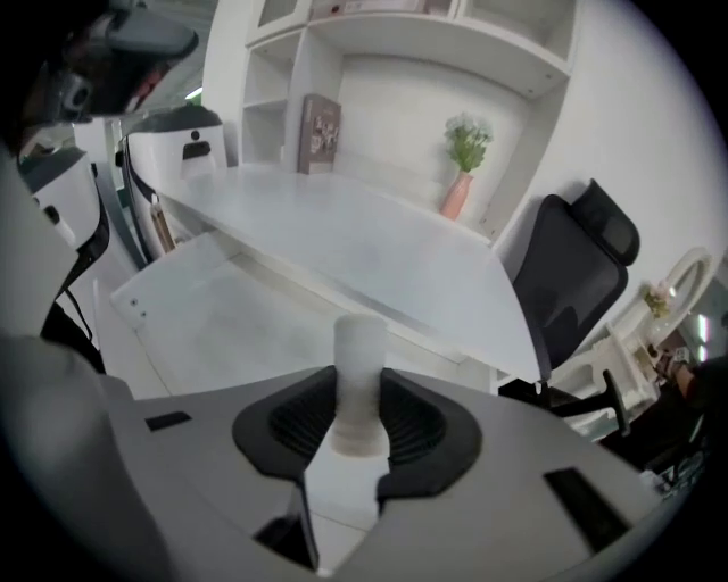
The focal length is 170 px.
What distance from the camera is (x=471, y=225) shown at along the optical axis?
0.469 meters

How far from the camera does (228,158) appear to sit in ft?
2.569

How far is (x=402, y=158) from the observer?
556 millimetres

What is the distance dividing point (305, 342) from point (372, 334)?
18.1 centimetres

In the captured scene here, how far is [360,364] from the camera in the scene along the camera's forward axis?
10.1 cm

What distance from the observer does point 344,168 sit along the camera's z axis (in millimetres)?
643

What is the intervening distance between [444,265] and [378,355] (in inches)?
8.50

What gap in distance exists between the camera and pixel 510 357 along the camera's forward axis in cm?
15.8

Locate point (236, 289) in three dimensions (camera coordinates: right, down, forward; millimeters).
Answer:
(-243, 4, 285)

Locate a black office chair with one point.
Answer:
(573, 272)

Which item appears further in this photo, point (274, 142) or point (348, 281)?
point (274, 142)

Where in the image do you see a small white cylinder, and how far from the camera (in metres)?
(361, 348), 0.103 metres

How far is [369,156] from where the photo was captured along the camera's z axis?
0.592 metres

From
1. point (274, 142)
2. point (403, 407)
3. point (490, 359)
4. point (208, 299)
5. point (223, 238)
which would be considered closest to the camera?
point (403, 407)

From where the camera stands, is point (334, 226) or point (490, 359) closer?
point (490, 359)

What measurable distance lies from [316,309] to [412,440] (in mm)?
254

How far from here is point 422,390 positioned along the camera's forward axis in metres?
0.074

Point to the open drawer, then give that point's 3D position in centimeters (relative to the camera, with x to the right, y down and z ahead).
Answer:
(215, 306), at (-26.3, 3.4, 25.0)

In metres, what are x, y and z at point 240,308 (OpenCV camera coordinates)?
(-0.214, 0.037, 0.262)
